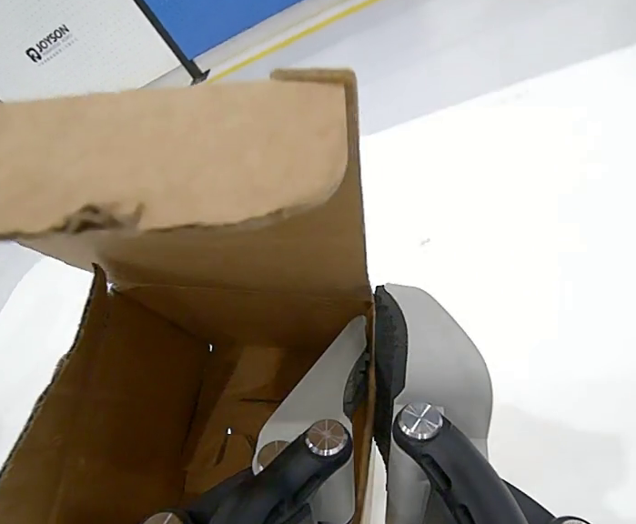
Question: Which sits closer to the camera, the carton at [194, 352] or the point at [595, 248], in this frame? Use a full sentence.
Answer: From the camera's viewpoint, the closer of the carton at [194, 352] and the point at [595, 248] is the carton at [194, 352].

Question: What is the distance between the camera and the point at [426, 242]? Use a full sentence.
Answer: The point at [426, 242] sits 300 mm from the camera.

Question: please estimate depth for the point at [7, 448]
Use a full sentence.
Answer: The depth of the point at [7, 448] is 405 mm.

Question: how about the point at [266, 0], is it farther than 2000 mm from the camera
Answer: Yes.

